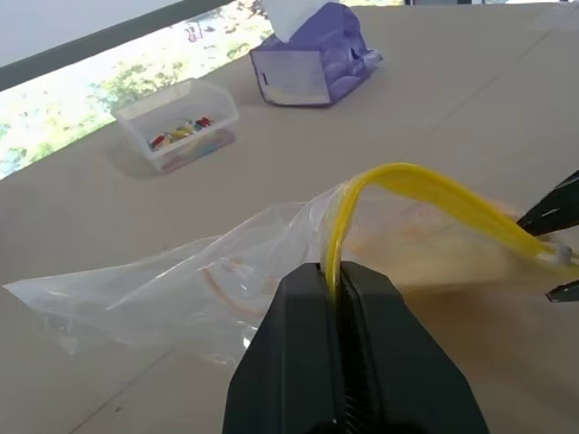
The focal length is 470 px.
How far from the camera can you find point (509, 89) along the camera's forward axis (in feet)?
1.31

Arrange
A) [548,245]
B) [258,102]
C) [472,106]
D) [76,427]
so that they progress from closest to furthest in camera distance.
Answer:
[548,245] → [76,427] → [472,106] → [258,102]

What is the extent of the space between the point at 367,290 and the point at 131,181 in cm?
38.1

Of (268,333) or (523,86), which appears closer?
(268,333)

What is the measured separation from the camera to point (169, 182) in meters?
0.41

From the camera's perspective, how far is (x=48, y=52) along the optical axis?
0.70 metres

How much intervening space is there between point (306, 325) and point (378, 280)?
0.02 m

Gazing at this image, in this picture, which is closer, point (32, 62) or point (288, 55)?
point (288, 55)

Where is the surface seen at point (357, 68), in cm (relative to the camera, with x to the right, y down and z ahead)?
(6.5, -14.2, 45.9)

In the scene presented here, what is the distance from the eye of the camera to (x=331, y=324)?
0.238ft

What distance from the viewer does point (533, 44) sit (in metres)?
0.47

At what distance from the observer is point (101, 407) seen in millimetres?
225

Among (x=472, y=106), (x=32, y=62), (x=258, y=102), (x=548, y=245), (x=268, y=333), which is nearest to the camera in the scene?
(x=268, y=333)

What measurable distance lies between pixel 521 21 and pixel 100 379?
0.54 m

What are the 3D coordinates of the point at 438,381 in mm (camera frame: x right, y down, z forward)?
(21, 23, 64)

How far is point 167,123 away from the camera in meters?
0.46

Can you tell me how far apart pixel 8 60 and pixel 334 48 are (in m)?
0.50

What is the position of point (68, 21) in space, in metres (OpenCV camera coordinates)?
(-0.330, -0.291, 0.705)

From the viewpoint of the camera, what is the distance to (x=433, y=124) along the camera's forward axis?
38.1 cm

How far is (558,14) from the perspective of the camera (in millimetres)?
517

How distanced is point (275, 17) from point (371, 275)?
398 millimetres

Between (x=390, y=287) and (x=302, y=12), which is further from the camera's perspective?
(x=302, y=12)

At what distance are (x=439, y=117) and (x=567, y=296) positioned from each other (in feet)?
0.84
